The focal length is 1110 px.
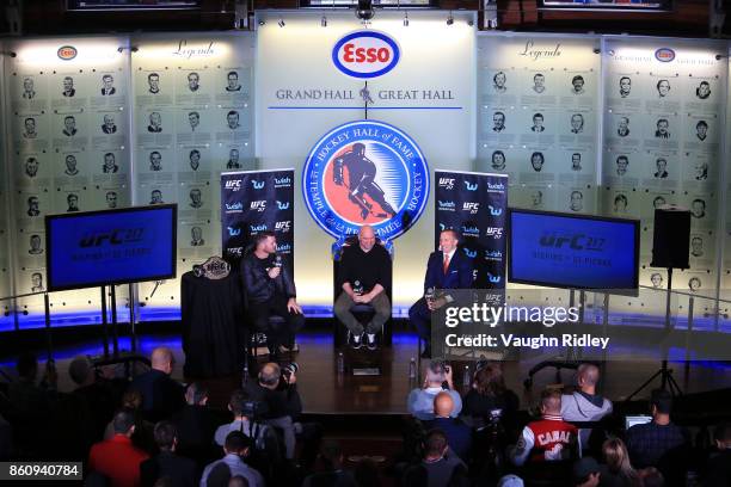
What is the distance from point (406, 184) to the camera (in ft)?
40.7

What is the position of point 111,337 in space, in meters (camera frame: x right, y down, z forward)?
(-2.87, 1.06, 12.55)

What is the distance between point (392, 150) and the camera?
40.5ft

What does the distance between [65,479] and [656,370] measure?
19.7ft

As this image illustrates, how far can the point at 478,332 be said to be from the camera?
35.3 ft

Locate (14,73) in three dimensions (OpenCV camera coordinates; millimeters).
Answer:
(-3821, -1855, 12086)

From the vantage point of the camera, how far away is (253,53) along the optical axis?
1219 centimetres

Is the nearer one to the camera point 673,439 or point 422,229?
point 673,439

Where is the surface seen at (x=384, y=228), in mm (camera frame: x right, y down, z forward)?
(207, -167, 12406)

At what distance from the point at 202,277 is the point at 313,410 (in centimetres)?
193

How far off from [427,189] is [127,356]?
3.82 metres

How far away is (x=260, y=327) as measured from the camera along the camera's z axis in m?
10.8

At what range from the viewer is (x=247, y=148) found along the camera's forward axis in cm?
1232

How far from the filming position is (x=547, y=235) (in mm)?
10766

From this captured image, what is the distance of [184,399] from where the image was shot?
870 cm

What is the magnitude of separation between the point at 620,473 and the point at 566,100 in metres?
6.33

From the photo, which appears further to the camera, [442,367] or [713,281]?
[713,281]

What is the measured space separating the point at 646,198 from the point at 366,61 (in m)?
3.50

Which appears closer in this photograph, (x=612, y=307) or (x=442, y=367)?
(x=442, y=367)

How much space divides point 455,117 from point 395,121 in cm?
66

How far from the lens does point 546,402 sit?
7.54 metres
